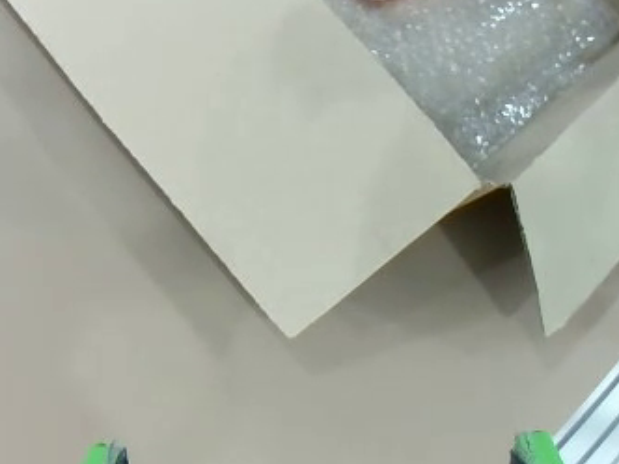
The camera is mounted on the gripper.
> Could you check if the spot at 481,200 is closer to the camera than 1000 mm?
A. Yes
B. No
A. Yes
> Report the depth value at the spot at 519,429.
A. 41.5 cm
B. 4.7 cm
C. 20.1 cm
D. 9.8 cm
A. 41.5 cm
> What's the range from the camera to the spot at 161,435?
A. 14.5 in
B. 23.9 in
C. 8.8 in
A. 14.5 in
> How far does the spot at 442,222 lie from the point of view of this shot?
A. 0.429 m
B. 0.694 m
A. 0.429 m
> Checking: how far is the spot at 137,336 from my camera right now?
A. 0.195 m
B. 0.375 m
B. 0.375 m
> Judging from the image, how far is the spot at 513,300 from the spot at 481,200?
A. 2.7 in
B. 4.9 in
A. 2.7 in
